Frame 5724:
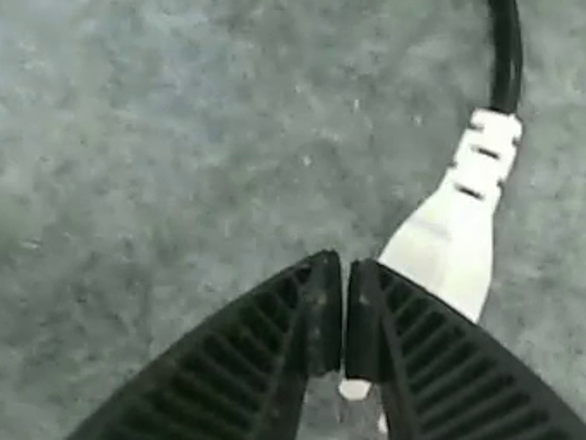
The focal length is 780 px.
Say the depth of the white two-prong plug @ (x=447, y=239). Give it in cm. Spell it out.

Fourteen centimetres.

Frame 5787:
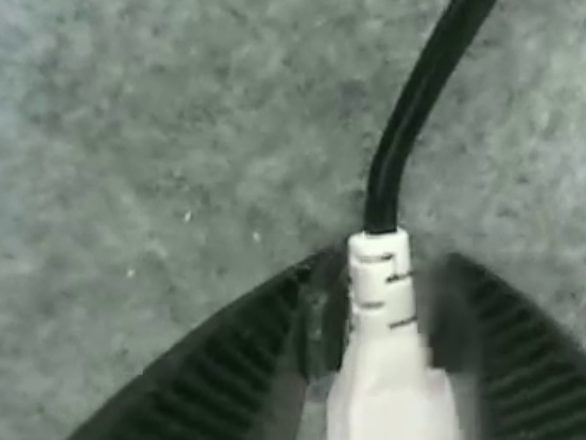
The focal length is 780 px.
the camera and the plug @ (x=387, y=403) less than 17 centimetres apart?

Yes.

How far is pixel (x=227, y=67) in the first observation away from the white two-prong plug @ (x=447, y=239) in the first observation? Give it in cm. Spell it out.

Five centimetres.

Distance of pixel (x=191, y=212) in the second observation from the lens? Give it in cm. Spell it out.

Thirteen centimetres.

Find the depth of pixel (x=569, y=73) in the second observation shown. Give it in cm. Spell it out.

Thirteen centimetres.

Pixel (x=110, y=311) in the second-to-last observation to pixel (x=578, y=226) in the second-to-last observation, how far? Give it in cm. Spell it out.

Nine centimetres.

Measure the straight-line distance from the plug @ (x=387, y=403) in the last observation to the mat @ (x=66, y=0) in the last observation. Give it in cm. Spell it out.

Eight centimetres.

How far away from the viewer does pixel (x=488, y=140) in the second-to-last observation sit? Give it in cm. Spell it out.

Fourteen centimetres.

